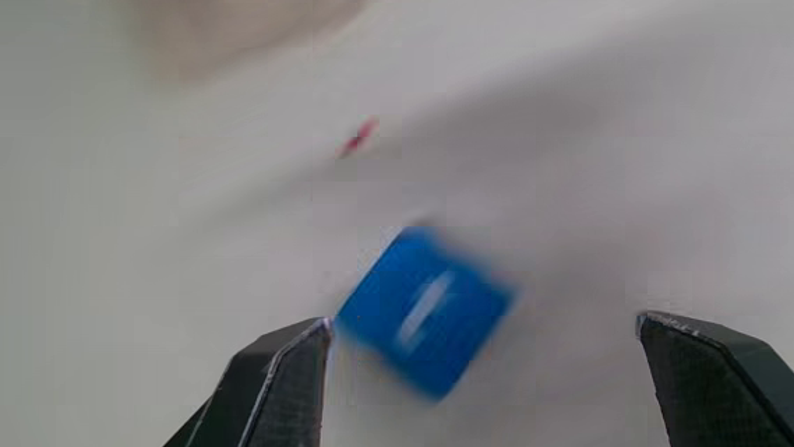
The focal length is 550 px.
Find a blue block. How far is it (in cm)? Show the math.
Location: (426, 306)
Endpoints: (372, 268), (478, 349)
Span in the image = √((478 − 372)² + (349 − 268)²) = 133 px
True span ≈ 3.2 cm
Distance from the camera = focal length × true span ÷ span in the image = 550 × 3.2 ÷ 133 = 13.2 cm
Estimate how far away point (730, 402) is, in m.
0.072
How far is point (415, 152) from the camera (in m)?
0.144
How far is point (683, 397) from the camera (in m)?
0.085
